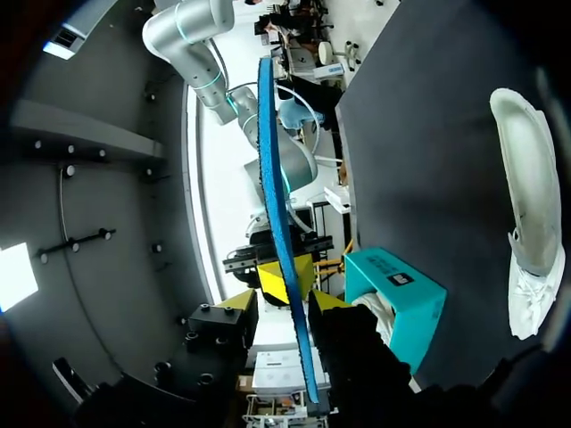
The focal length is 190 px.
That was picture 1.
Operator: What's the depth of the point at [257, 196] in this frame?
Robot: 0.36 meters
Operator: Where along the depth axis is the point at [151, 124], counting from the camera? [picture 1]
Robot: 2.50 meters
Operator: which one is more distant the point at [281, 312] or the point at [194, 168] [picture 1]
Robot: The point at [281, 312]
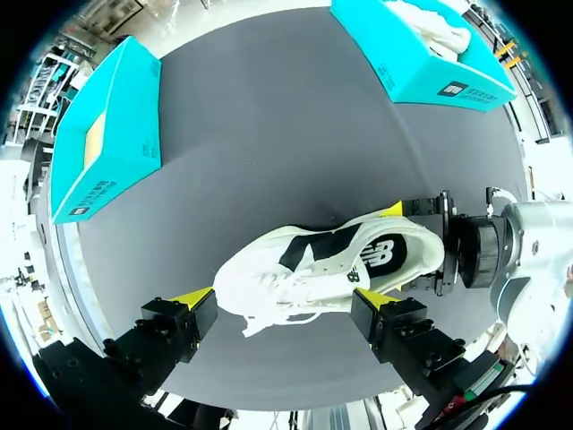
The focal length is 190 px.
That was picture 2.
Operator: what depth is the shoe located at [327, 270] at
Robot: 0.17 meters
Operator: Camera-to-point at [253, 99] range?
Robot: 0.25 meters
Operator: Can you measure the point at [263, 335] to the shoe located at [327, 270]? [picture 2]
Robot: 0.21 meters
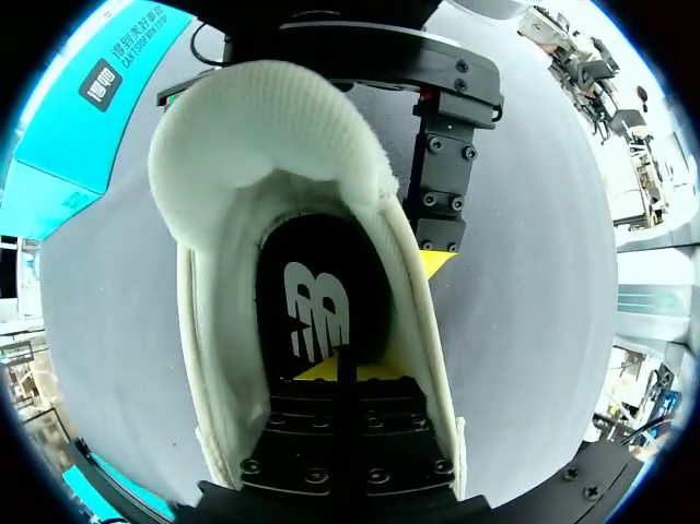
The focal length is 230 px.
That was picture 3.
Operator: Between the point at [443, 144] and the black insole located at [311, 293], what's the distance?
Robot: 0.08 meters
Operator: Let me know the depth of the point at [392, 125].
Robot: 0.14 meters
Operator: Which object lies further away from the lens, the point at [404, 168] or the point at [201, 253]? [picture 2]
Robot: The point at [201, 253]
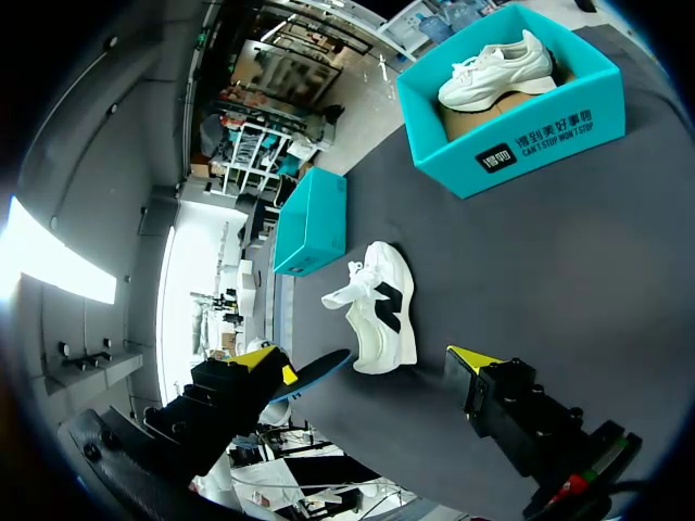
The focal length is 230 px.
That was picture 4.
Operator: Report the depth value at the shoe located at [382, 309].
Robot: 0.43 meters
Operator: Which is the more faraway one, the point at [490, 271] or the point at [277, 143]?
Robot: The point at [277, 143]
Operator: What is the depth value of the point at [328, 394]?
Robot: 0.69 meters
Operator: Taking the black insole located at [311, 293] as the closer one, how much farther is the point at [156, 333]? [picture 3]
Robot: 0.02 meters
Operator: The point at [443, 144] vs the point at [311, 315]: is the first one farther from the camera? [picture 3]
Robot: No
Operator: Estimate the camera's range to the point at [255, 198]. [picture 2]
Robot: 0.27 meters
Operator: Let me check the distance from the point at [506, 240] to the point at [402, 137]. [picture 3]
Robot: 0.11 meters
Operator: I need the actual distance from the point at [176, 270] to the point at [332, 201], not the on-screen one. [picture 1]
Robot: 2.86 meters
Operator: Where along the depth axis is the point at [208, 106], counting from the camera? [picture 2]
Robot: 0.26 meters
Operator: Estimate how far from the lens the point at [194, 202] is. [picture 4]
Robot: 3.82 meters
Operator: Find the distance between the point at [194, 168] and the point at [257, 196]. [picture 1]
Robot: 2.94 meters
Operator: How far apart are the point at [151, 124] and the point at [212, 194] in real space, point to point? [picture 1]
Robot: 1.88 meters
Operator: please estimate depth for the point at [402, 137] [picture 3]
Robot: 0.14 meters
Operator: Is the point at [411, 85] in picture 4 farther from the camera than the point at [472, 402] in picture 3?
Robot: Yes
